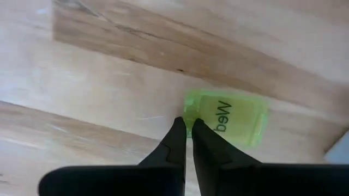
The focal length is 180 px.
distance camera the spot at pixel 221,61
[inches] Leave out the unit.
3.7
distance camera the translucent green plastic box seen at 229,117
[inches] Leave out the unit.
4.3
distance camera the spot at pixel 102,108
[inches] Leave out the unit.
4.2
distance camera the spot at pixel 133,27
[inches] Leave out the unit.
3.6
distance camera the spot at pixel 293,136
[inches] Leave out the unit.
4.3
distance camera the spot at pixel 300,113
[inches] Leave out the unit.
4.1
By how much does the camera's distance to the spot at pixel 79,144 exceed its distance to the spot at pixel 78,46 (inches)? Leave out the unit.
0.9
